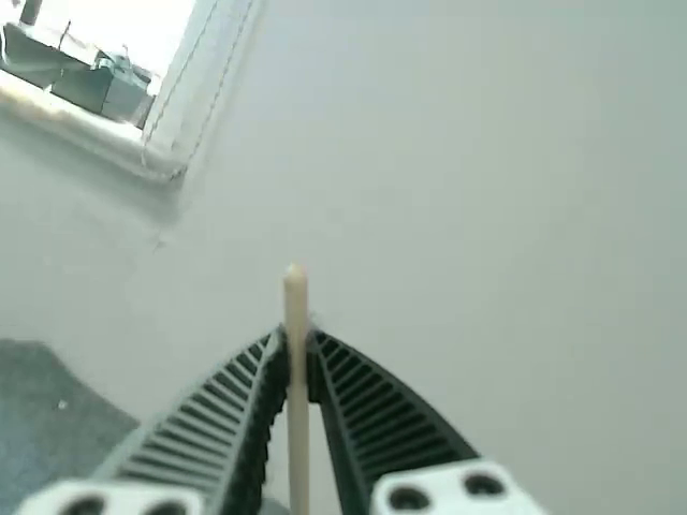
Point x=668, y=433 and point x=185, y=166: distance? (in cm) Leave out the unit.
49.1
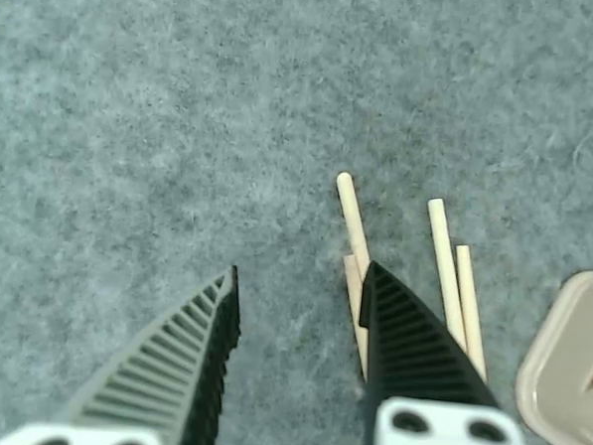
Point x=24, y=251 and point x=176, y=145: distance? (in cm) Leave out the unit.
6.5
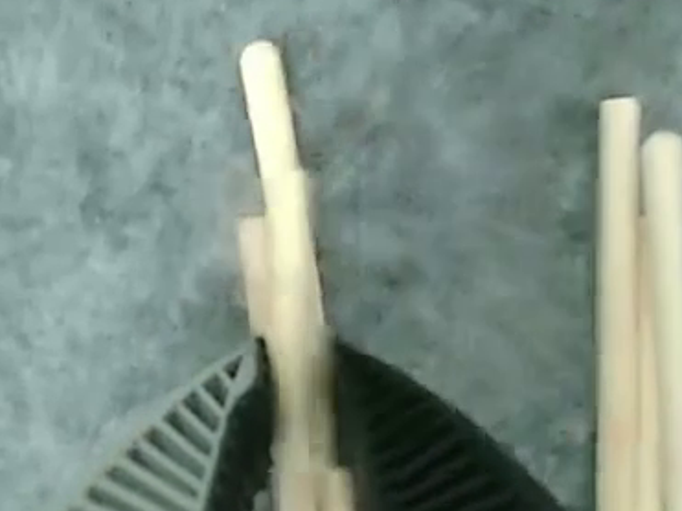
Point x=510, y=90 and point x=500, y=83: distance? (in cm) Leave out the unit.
0.2
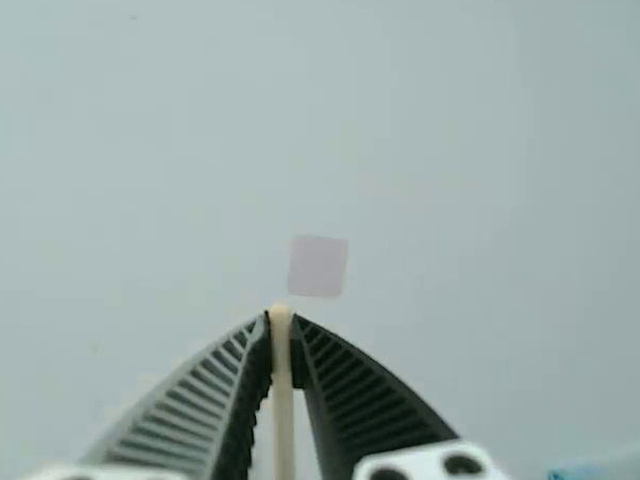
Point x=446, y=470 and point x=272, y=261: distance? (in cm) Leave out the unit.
29.8
